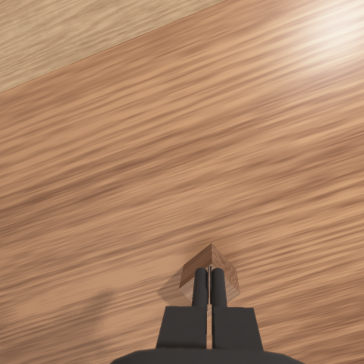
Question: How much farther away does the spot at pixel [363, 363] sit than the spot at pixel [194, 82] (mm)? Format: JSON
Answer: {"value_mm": 48}

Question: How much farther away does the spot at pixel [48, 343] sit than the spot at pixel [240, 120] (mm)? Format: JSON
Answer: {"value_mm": 97}

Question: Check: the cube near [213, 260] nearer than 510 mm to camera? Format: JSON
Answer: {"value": true}

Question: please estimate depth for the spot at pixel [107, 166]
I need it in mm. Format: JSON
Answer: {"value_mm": 296}

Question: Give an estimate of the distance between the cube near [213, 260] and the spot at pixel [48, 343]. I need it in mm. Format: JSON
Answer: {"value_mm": 286}

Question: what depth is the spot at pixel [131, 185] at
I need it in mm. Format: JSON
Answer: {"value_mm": 298}

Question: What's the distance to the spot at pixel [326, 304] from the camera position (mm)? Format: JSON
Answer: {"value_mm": 300}

